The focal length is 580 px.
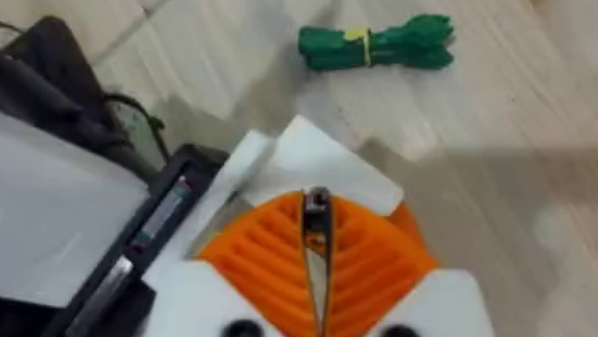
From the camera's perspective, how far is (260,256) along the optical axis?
0.163m

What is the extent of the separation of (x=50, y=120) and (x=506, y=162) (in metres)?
0.270

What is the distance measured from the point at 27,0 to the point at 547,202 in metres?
0.408

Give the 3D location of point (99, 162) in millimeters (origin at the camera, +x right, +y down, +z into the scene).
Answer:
(-70, -2, 206)

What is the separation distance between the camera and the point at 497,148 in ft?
1.223

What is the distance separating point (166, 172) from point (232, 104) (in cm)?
20.6

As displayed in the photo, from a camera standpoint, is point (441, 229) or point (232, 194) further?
point (441, 229)

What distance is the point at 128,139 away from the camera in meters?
0.437

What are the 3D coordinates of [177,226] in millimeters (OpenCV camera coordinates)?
(-45, 22, 215)

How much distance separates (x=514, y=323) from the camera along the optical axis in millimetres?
373

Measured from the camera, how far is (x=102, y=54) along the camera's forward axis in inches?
17.36

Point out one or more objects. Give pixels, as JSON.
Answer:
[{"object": "screw", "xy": [315, 213]}]

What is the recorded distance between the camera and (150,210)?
21.5cm

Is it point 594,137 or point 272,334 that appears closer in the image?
point 272,334

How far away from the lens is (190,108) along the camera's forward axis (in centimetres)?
42.4

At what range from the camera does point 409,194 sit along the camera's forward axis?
387mm

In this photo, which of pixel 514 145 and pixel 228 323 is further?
pixel 514 145

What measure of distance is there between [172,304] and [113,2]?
348mm
